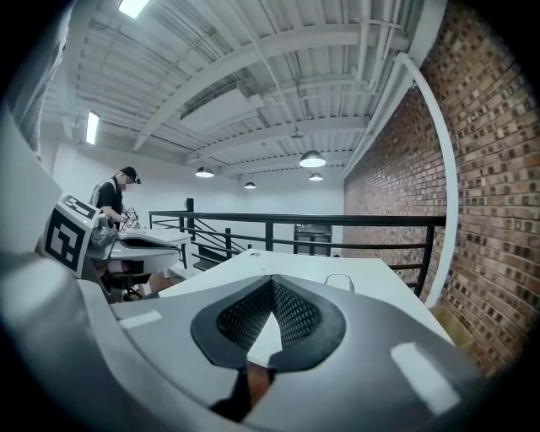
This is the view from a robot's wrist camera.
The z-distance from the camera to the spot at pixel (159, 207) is 130.6 inches.
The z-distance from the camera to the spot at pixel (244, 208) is 275.9 inches.
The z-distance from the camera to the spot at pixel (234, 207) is 261.8 inches.
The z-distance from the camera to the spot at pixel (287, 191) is 245.4 inches.
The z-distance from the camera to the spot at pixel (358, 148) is 103.3 inches.
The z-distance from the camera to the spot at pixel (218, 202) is 224.3 inches.
